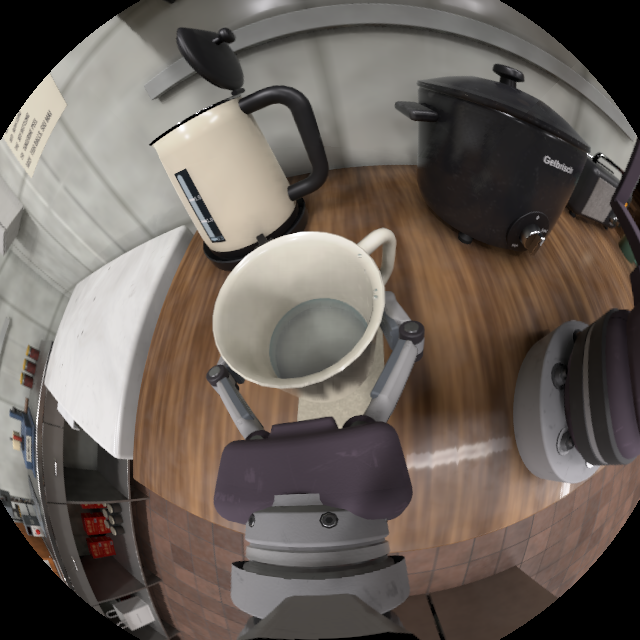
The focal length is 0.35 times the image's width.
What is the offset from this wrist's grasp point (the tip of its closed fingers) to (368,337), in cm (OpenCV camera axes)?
(2.4, 0.3, -5.1)

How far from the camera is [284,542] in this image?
2.9 cm

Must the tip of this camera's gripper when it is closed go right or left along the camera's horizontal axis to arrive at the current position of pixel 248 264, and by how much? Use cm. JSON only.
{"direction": "left", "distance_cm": 3.2}

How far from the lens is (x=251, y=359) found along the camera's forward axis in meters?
0.113

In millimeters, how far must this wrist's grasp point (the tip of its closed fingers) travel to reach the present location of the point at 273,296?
33

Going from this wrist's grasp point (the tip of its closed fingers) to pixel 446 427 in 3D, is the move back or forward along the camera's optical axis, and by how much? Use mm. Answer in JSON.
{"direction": "forward", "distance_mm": 31}

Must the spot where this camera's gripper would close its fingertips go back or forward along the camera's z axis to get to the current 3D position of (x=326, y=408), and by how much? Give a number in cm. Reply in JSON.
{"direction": "forward", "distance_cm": 6.2}

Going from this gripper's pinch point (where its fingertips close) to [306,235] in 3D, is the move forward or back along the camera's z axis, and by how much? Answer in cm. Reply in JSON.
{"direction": "back", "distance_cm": 1.9}

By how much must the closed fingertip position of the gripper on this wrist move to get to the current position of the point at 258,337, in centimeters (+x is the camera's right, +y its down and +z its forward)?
(-3.4, 0.8, 0.9)

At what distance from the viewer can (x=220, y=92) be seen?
0.707 ft

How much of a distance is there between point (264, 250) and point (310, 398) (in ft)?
0.285

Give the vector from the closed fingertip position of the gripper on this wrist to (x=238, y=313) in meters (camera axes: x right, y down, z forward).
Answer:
(-0.039, -0.007, -0.014)

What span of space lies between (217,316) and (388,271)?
11.5cm

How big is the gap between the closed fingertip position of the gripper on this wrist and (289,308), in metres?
0.039

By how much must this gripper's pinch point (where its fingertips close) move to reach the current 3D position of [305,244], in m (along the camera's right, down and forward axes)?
(-0.002, -0.044, -0.015)

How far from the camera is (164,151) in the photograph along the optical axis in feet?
0.477

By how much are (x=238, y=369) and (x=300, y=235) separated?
0.074 metres

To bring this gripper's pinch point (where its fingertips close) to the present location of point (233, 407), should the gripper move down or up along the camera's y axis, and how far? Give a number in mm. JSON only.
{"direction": "down", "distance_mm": 32}

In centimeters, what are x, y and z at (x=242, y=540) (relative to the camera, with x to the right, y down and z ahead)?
(-41.5, 118.2, 70.7)

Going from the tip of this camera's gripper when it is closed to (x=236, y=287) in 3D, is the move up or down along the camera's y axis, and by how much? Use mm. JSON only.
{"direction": "up", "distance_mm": 21}
